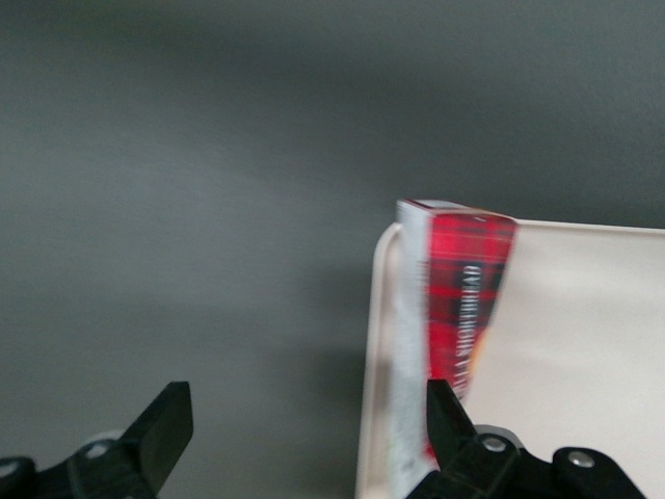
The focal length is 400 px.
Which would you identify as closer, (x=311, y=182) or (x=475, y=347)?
(x=475, y=347)

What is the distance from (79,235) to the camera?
294mm

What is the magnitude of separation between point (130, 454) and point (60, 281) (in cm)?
24.4

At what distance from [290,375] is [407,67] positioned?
0.777 ft

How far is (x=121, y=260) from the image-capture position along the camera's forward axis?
0.295 metres

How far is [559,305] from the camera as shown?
291 mm

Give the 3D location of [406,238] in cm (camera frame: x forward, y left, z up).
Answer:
(22.3, -3.9, 0.9)

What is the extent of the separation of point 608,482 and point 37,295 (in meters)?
0.354

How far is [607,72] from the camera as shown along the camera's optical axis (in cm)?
27.4

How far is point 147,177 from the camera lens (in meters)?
0.289

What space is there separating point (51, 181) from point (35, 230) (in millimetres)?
38

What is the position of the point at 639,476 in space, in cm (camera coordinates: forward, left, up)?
(30.4, -22.9, -16.7)

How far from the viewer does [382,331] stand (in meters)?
0.292

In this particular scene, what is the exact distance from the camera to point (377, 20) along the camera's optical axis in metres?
0.274

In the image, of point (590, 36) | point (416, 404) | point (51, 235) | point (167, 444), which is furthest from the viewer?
point (51, 235)

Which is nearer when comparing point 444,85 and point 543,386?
point 444,85

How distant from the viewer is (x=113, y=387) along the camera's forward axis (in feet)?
1.003

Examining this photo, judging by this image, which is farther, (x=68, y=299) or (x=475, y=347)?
(x=68, y=299)

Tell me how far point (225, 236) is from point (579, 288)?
25.8 cm

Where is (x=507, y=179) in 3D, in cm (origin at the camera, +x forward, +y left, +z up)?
(28.3, -12.1, 5.3)

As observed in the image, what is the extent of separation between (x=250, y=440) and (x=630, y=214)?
1.061ft

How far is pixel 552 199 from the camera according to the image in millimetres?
284

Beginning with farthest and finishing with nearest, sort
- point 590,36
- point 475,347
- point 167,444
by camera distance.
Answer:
point 590,36 → point 475,347 → point 167,444
